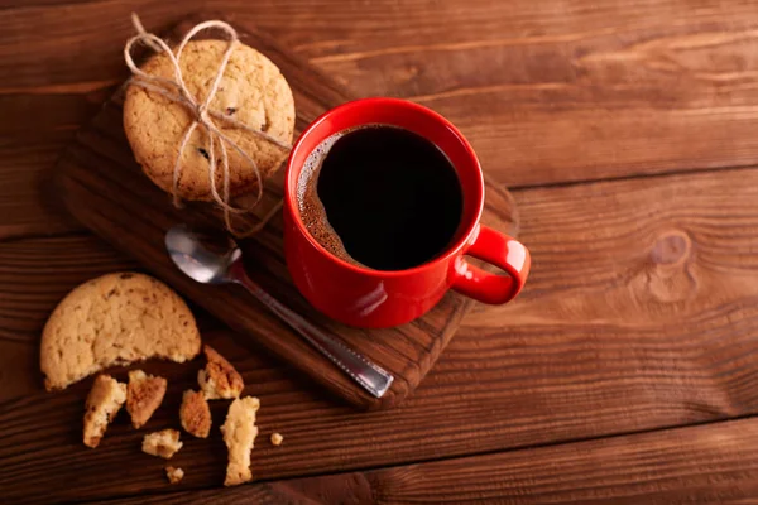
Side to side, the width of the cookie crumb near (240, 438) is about 1.4 cm.
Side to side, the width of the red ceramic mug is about 11.5 cm.
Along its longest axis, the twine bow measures 11.5 cm.
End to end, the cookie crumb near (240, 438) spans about 4.2 cm.
